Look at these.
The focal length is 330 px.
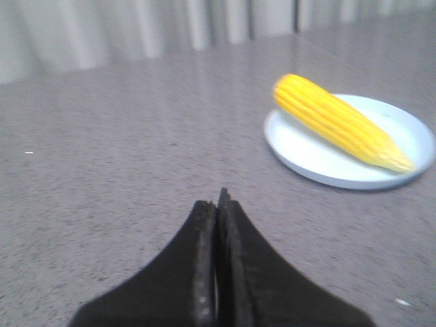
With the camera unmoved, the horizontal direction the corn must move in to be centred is left.
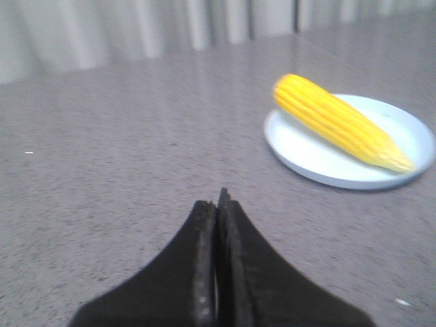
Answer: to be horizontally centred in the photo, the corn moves left.
